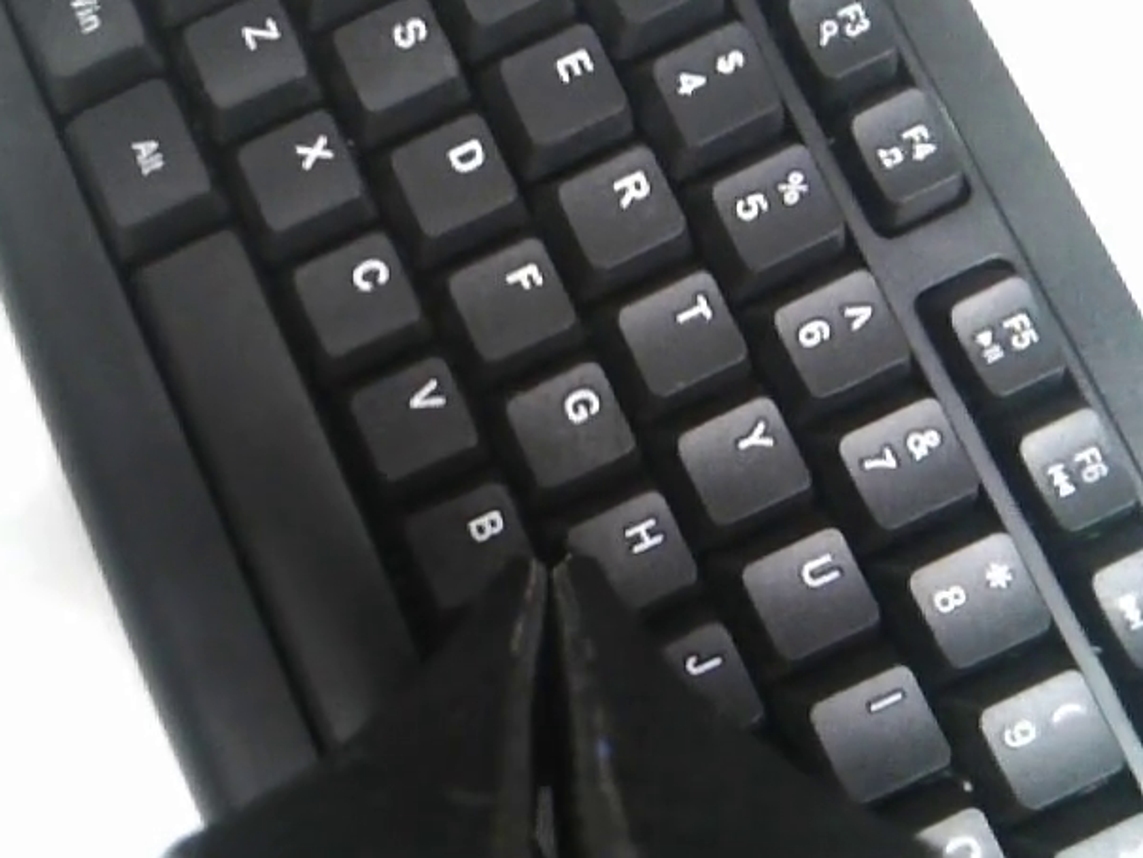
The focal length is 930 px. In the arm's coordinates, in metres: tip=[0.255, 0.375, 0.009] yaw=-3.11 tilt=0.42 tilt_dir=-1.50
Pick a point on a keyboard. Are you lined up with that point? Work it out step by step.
Keyboard: at (720, 301)
Where the gripper would land: (548, 672)
Error right in the picture: about 0.023 m
Error up in the picture: about 0.049 m
Picture right, in the arm's axes = (cos(yaw), sin(yaw)) = (cos(-3.11), sin(-3.11)) = (-1.000, -0.032)
Picture up, in the arm's axes = (-sin(yaw), cos(yaw)) = (0.032, -1.000)
Move = error right * picture right + error up * picture up = 0.023 * (-1.000, -0.032) + 0.049 * (0.032, -1.000) = (-0.021, -0.050) m
New position = tip + move = (0.255, 0.375) + (-0.021, -0.050) = (0.234, 0.325) m
Length of the move = sqrt((-0.021)^2 + (-0.050)^2) = 0.054 m
Lined up (within 0.02 m)? 0.054 >= 0.02, so no
